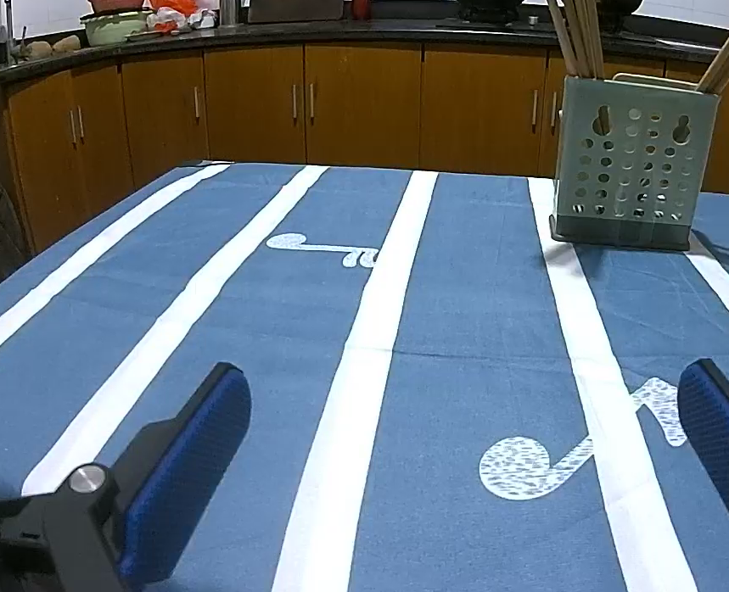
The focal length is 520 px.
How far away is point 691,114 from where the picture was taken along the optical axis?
34.0cm

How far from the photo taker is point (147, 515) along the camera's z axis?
81 mm

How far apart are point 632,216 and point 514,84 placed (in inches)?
47.35

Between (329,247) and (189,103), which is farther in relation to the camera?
(189,103)

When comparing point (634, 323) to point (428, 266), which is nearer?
point (634, 323)

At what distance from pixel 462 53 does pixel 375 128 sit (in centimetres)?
36.6

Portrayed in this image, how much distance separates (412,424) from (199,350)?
5.49 inches

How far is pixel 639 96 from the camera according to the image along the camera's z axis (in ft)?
1.128

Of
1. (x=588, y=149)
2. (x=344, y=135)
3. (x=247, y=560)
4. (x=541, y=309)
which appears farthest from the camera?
(x=344, y=135)

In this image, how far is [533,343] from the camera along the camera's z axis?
30.3 cm

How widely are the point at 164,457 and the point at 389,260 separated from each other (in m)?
0.326

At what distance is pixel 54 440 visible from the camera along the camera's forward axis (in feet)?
0.772

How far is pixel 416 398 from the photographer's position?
27.0 centimetres

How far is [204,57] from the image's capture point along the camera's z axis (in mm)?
1602

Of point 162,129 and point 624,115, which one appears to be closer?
point 624,115

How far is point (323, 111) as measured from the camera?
1.612m

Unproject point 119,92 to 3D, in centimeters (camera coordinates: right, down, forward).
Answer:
(-97.2, -72.3, 172.9)

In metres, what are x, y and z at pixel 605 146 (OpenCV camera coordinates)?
(0.195, -0.120, 0.379)

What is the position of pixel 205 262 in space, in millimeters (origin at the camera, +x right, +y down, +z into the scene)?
(-130, -24, 410)

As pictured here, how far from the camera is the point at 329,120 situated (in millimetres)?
1622

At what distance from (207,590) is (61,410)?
0.143 m

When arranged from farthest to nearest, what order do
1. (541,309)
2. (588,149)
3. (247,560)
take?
1. (588,149)
2. (541,309)
3. (247,560)

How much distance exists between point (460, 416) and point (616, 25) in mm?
1783
